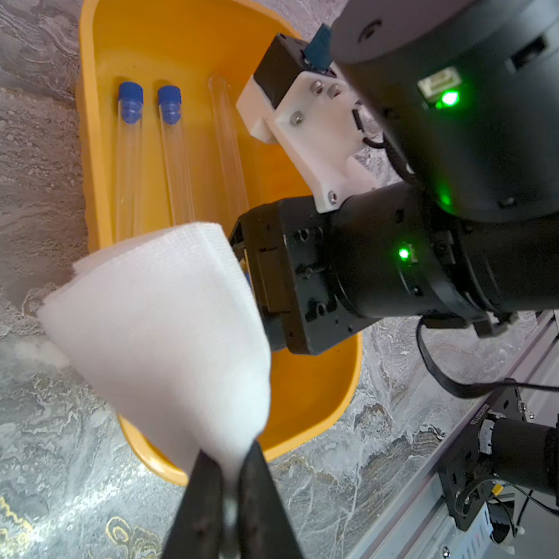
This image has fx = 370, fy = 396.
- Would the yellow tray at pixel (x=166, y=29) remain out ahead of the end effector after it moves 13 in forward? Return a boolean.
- False
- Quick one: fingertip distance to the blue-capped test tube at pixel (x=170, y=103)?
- 21.2 cm.
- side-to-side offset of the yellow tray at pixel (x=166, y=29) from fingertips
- 4.1 cm to the left.
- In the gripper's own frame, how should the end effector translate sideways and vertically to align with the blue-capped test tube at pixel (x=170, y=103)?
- 4.0 cm to the left, then 5.4 cm up.
